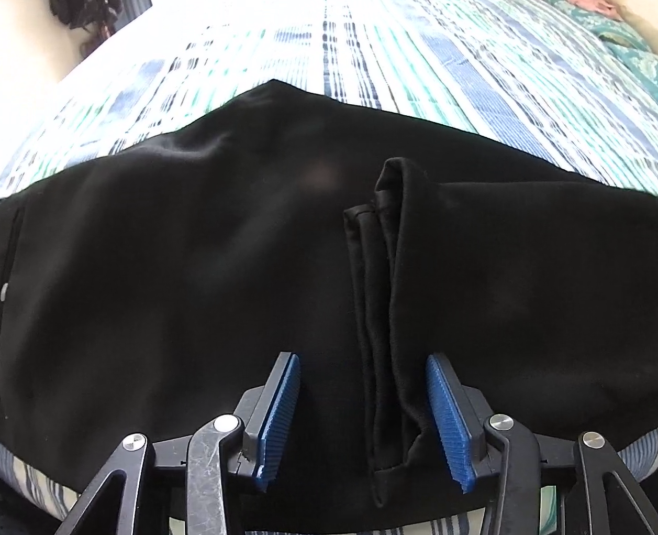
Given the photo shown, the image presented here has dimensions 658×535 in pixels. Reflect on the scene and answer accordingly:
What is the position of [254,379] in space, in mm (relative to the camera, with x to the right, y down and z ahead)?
(-29, 42, 114)

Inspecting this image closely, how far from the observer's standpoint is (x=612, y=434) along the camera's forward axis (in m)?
0.091

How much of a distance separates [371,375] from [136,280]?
0.364ft

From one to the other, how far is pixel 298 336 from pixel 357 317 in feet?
0.079

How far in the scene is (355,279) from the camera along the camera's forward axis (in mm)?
130

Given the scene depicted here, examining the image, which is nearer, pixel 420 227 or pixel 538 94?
pixel 420 227

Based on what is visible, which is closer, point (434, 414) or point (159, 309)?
point (434, 414)

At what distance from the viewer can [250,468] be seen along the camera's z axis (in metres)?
0.063

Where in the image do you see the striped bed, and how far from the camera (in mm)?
(415, 52), 333 mm

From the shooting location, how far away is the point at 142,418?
10.3 centimetres

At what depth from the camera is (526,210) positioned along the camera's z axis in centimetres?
13.7

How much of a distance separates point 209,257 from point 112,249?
5.2cm

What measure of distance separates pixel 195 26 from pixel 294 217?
0.580 meters

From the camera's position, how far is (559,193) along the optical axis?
0.142 m

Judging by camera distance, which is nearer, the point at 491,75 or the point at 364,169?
the point at 364,169

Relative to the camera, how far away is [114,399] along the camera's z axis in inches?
4.20

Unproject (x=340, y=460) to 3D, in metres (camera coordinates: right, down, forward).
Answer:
(0.003, 0.068, 0.100)

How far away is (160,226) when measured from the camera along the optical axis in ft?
0.467
